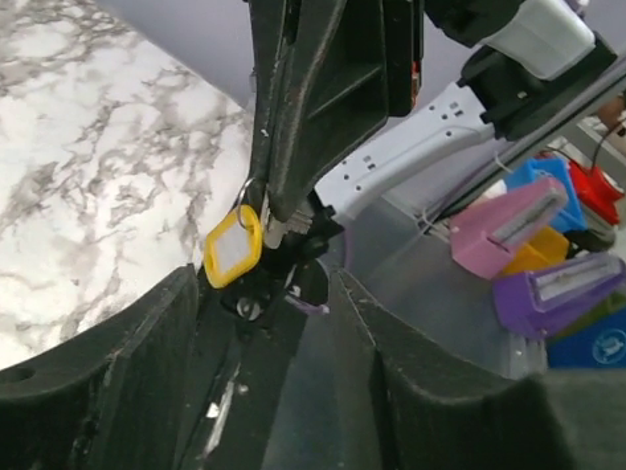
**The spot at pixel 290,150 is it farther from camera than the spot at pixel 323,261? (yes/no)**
no

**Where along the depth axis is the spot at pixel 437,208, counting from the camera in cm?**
92.6

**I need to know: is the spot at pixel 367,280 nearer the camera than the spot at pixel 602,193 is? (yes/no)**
yes

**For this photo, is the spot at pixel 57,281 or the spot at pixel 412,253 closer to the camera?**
spot at pixel 57,281

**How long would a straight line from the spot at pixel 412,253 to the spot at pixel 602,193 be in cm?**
81.1

